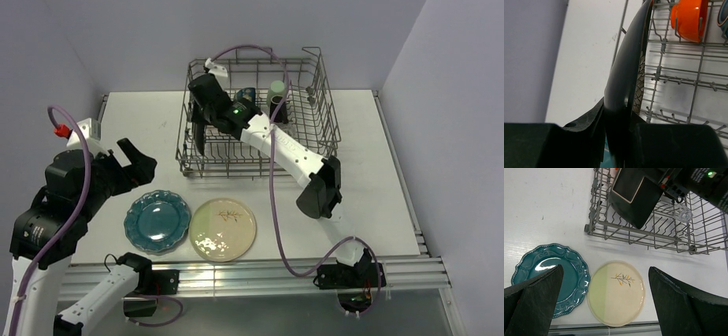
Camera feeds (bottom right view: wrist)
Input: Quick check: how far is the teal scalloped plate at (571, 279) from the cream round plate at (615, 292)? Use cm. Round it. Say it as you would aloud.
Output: fifteen centimetres
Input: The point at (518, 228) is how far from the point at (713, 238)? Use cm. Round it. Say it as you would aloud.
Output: eighty-six centimetres
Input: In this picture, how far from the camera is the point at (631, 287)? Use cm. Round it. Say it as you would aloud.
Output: fifty-three centimetres
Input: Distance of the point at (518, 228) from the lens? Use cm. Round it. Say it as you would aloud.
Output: forty-two centimetres
